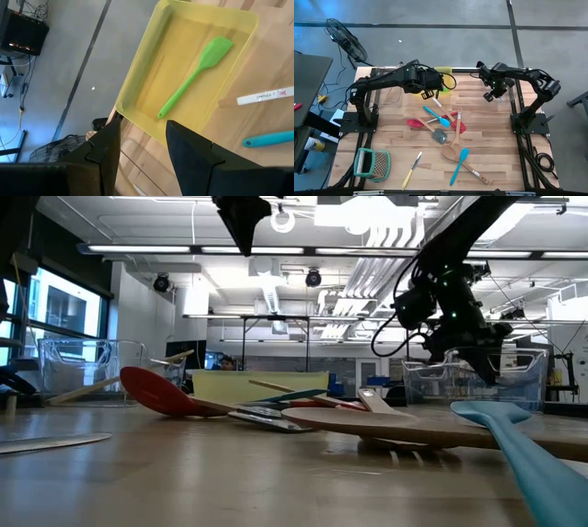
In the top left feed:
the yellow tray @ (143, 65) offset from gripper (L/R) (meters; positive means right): 0.027
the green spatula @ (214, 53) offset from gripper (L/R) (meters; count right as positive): 0.156
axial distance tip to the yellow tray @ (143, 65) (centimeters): 31.8
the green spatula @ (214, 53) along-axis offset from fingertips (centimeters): 25.0
